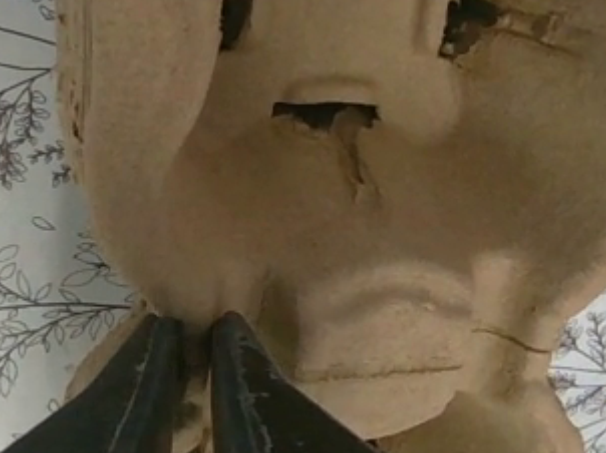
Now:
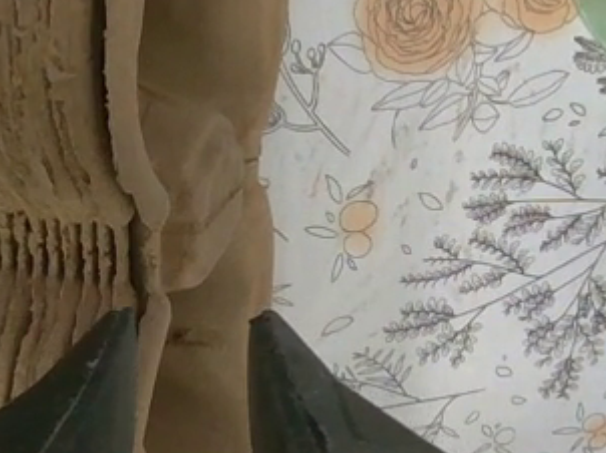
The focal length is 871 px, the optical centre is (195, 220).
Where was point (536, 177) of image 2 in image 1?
[572, 345]
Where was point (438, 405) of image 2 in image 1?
out of view
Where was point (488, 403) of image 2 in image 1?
out of view
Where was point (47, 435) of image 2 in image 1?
on the gripper
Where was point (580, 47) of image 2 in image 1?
out of view
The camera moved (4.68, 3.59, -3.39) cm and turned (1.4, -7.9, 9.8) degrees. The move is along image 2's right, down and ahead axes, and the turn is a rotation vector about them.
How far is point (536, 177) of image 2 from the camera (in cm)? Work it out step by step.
Same point in image 1: (572, 345)
Lens distortion: small
Without the rotation = (572, 345) rotated by (-1.4, 7.9, -9.8) degrees = (745, 295)
Disparity in x = 745 - 536 = 209 px
Pixels from centre = 745 - 195 = 550 px
Depth = (focal length · move right - pixels from centre · move ahead) / disparity = (871 · 4.68 - 550 · (-3.39)) / 209 = (4076.28 - (-1864.5)) / 209 = 5940.78 / 209 = 28.4 cm
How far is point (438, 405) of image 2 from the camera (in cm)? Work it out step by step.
Same point in image 1: out of view, so can't triangulate
Depth by eye ≈ 31.1 cm
